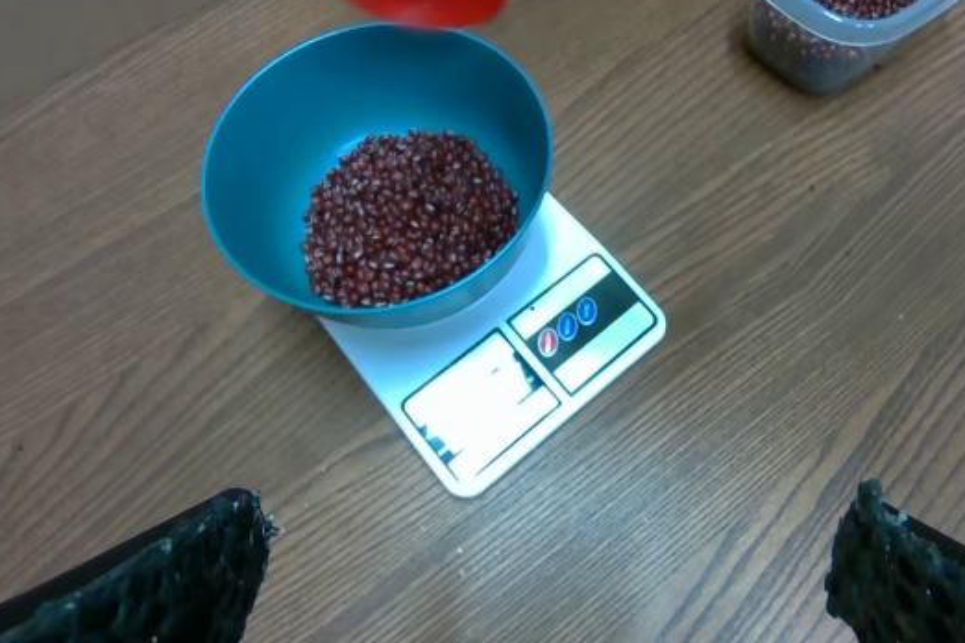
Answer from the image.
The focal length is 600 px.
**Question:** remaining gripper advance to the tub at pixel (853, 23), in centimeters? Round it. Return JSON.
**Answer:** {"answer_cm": 32}

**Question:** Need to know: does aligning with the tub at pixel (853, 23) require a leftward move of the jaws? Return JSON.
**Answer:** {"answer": false}

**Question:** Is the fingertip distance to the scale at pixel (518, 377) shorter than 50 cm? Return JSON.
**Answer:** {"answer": true}

